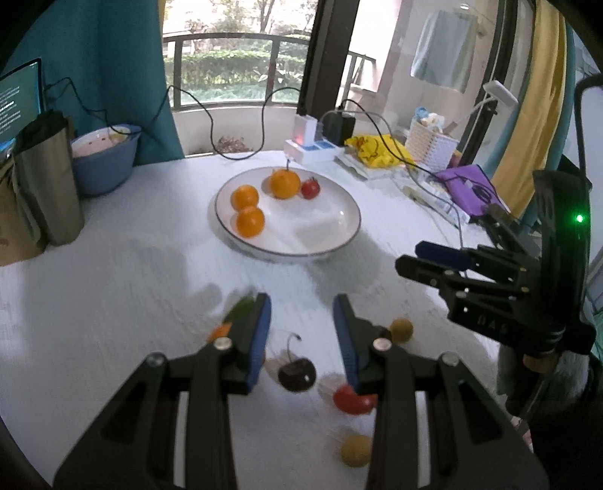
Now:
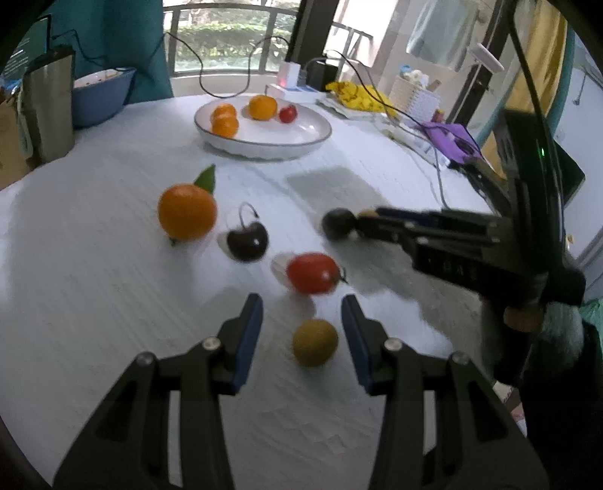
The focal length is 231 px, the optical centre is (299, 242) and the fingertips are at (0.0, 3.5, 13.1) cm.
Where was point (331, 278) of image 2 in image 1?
[371, 403]
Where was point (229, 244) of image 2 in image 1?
[279, 377]
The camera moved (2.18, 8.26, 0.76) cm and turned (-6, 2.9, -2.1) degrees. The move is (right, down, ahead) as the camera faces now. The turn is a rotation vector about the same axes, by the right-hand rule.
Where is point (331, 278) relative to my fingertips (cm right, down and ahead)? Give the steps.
Same point in image 1: (371, 403)
Lens distortion: too large to triangulate
Depth by eye ≈ 13.8 cm
Right of the camera = (x − centre x) × depth ÷ focal length = (331 − 299) × 13.8 ÷ 231 = 1.9 cm
Down from the camera = (y − centre y) × depth ÷ focal length = (278 − 242) × 13.8 ÷ 231 = 2.2 cm
From the fingertips = (right, down, depth) − fingertips = (1.9, 2.2, 13.8) − (0.0, 3.5, 13.1) = (1.9, -1.3, 0.7) cm
Is that point where the fingertips would close? maybe
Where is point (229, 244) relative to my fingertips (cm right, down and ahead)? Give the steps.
Same point in image 1: (279, 377)
Lens distortion: too large to triangulate
Depth by eye ≈ 14.4 cm
Right of the camera = (x − centre x) × depth ÷ focal length = (229 − 299) × 14.4 ÷ 231 = -4.4 cm
Down from the camera = (y − centre y) × depth ÷ focal length = (244 − 242) × 14.4 ÷ 231 = 0.1 cm
From the fingertips = (right, down, depth) − fingertips = (-4.4, 0.1, 14.4) − (0.0, 3.5, 13.1) = (-4.4, -3.4, 1.3) cm
Is that point where the fingertips would close? no
